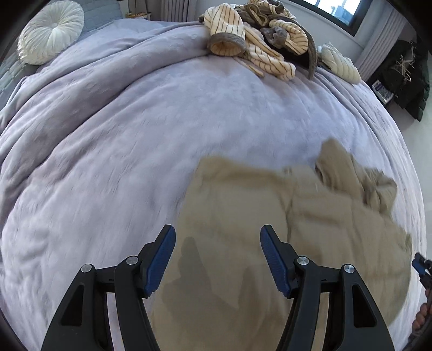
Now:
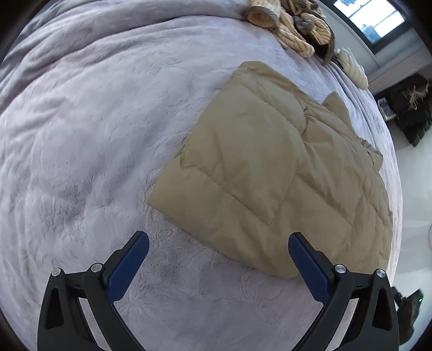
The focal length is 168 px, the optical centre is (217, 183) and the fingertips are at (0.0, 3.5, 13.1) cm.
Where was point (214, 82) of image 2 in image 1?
[176, 191]
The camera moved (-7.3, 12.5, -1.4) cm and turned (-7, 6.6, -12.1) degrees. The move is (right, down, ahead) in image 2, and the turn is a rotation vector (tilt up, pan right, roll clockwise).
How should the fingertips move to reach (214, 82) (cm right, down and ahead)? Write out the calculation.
In image 1: (176, 191)
Lens distortion: too large to triangulate
Depth ≈ 23.5 cm
Right of the camera ≈ -0.5 cm
Down from the camera ≈ -16.2 cm
From the fingertips = (right, down, depth) - fingertips = (-0.5, -16.2, 23.5) - (0.0, 3.5, 13.1) = (-0.5, -19.7, 10.4) cm
Would closing now pinch that exact spot? no
